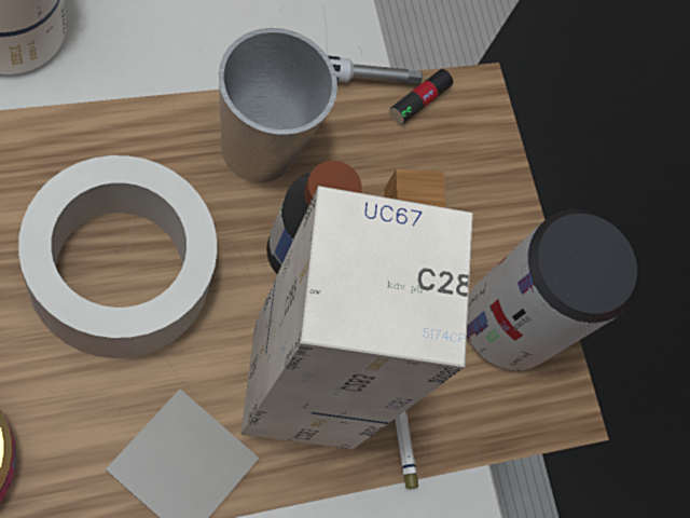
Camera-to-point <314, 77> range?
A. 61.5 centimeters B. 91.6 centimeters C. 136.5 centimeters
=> A
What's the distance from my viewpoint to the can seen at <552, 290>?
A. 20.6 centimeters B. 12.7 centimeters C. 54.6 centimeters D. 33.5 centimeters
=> C
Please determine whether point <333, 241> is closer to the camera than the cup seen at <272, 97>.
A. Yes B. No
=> A
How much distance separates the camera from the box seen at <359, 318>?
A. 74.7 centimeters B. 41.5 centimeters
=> B
